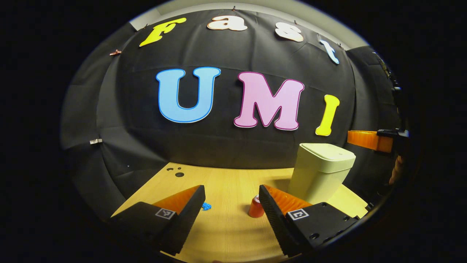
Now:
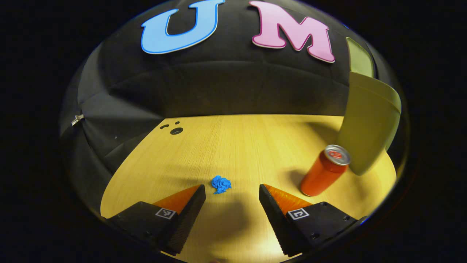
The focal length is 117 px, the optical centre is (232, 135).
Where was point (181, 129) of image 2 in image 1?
[183, 174]
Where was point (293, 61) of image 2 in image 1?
[262, 135]
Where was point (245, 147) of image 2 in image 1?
[222, 190]
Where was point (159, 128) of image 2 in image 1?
[166, 169]
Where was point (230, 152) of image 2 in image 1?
[212, 193]
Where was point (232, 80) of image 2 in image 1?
[218, 147]
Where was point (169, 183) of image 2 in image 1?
hidden
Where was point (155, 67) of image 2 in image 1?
[168, 127]
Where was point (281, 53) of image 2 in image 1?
[253, 130]
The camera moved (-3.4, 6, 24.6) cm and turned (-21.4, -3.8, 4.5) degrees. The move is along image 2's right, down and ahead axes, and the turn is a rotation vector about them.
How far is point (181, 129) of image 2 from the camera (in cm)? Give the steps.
Match in image 1: (183, 174)
Lens distortion: too large to triangulate
Estimated depth ≈ 42.3 cm
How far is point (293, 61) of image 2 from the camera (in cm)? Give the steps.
Match in image 1: (262, 135)
Lens distortion: too large to triangulate
Estimated depth ≈ 29.6 cm
